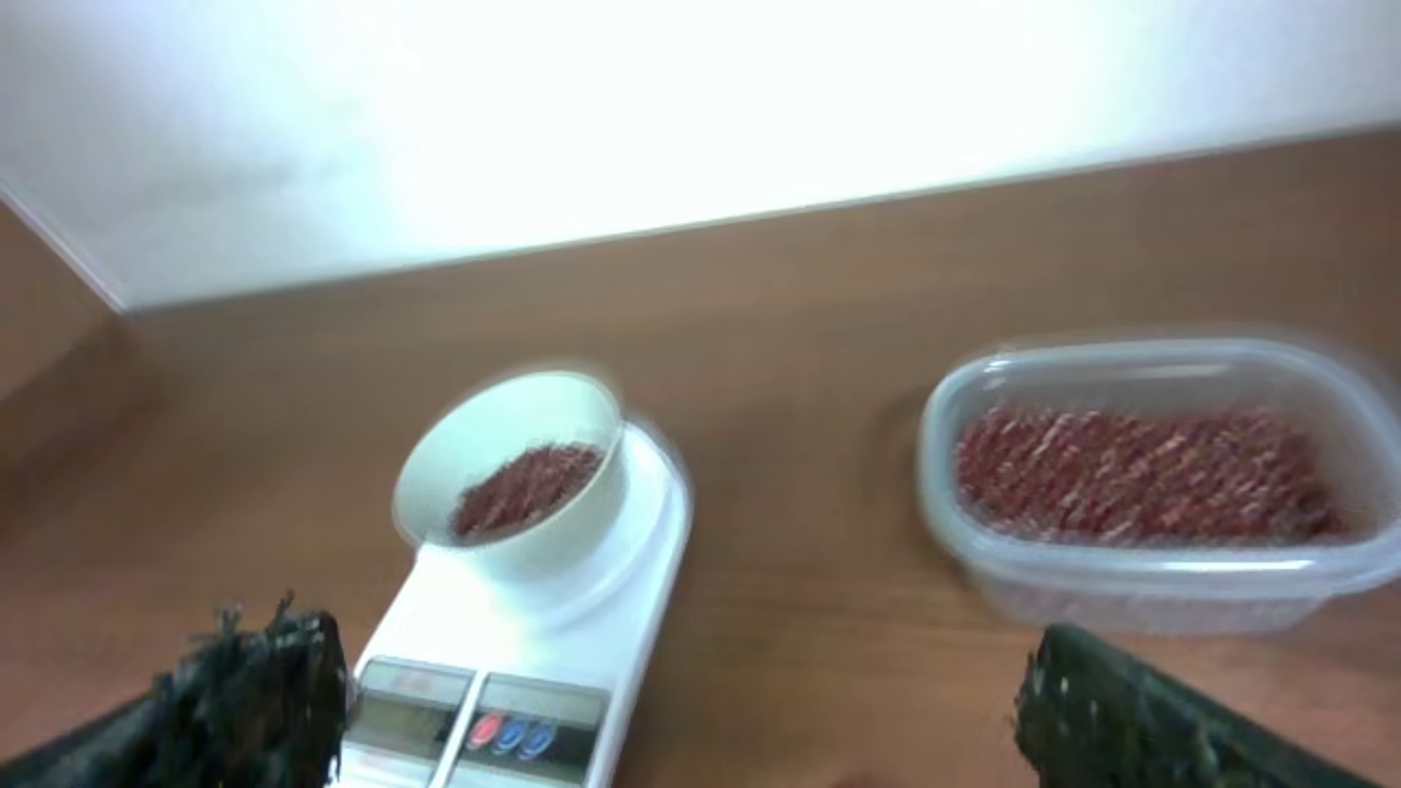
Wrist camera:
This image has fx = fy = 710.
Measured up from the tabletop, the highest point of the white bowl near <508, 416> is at 0.083 meters.
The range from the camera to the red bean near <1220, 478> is 0.284 meters.
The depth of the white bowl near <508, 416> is 0.408 meters.
